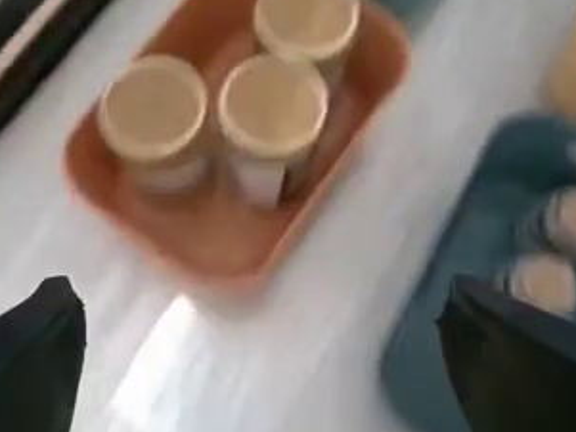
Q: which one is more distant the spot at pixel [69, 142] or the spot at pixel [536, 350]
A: spot at pixel [69, 142]
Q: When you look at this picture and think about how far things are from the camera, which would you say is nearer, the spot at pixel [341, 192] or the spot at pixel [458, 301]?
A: spot at pixel [458, 301]
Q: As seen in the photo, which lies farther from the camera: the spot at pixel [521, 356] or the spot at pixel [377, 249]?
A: spot at pixel [377, 249]
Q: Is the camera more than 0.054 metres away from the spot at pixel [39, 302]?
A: Yes.
